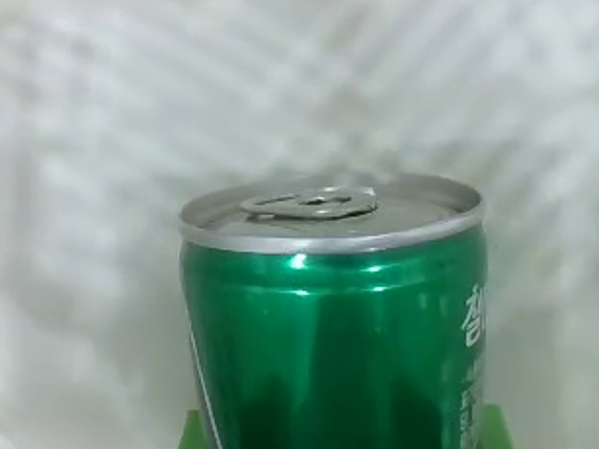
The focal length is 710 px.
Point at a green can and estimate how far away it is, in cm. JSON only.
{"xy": [336, 291], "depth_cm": 10.1}
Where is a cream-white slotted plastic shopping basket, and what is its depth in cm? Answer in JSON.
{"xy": [2, 18], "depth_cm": 13.6}
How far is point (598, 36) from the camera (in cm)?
13.9
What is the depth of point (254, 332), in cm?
10.5
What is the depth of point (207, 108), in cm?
14.3
